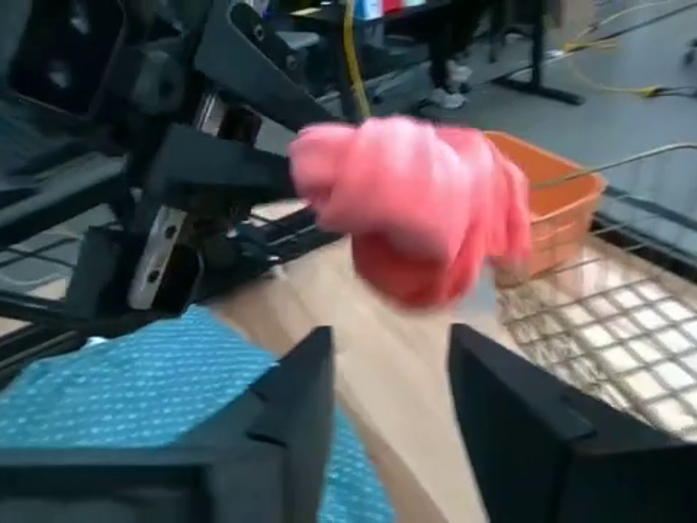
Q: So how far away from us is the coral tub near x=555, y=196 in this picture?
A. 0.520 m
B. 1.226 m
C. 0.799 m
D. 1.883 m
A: A
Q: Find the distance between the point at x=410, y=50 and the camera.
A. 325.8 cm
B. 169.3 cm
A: A
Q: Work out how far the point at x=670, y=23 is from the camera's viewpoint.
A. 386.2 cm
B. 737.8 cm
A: A
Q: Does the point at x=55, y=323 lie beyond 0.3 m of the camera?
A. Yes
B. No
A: A
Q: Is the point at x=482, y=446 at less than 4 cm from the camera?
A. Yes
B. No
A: B
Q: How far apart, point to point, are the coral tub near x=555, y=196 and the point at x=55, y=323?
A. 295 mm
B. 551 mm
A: B
